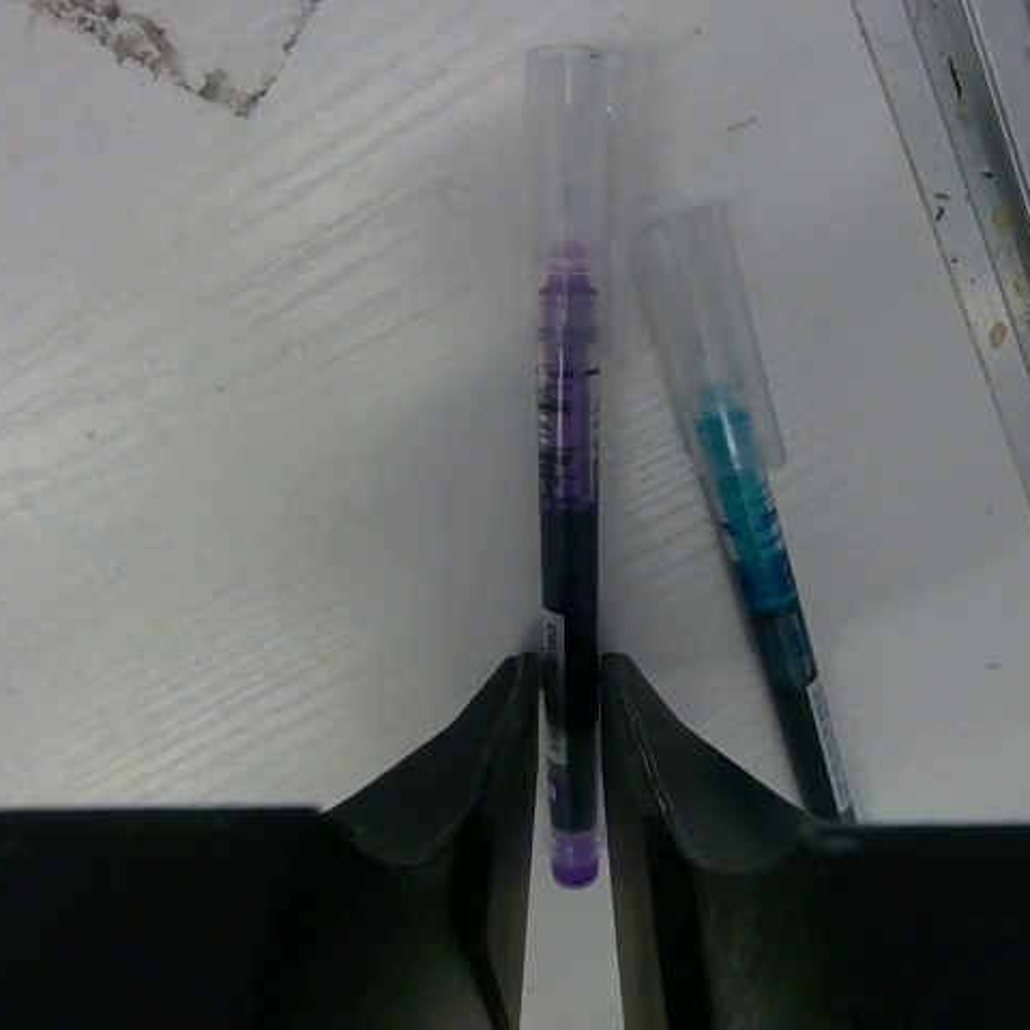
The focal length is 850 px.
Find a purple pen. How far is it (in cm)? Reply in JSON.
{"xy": [571, 80], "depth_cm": 12.2}
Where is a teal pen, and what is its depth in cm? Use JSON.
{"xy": [687, 256], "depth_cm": 13.1}
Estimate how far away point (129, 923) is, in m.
0.03
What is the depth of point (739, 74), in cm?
12.4
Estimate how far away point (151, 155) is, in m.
0.12
